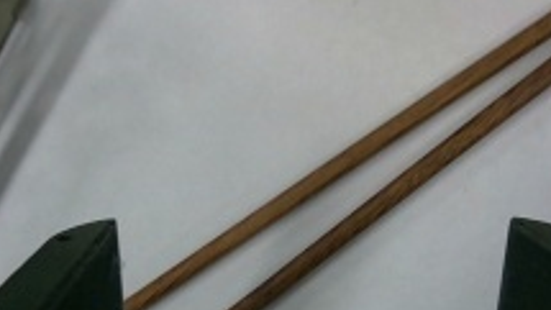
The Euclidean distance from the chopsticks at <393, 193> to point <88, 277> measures 10 cm.
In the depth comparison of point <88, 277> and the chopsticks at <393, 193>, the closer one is point <88, 277>.
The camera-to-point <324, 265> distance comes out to 16 cm.
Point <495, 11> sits 17 cm from the camera.
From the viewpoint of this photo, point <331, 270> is 16 cm away.
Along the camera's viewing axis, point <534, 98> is 16 cm out.
